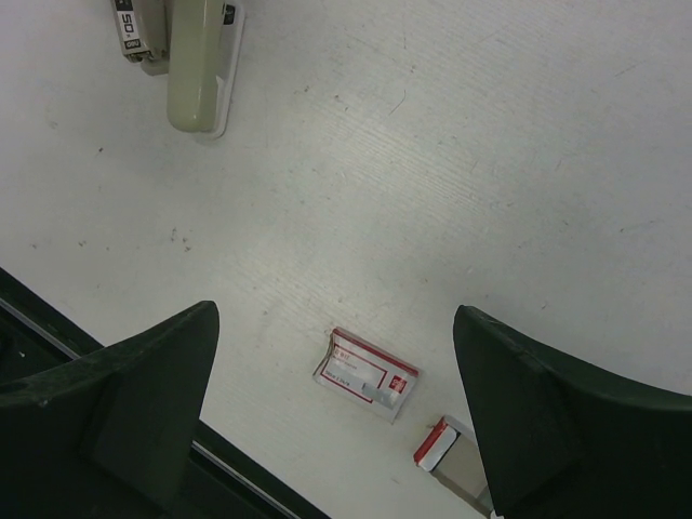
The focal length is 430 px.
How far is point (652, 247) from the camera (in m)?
0.268
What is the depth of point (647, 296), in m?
0.270
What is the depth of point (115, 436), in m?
0.081
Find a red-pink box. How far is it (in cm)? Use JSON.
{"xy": [367, 374], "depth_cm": 30.0}
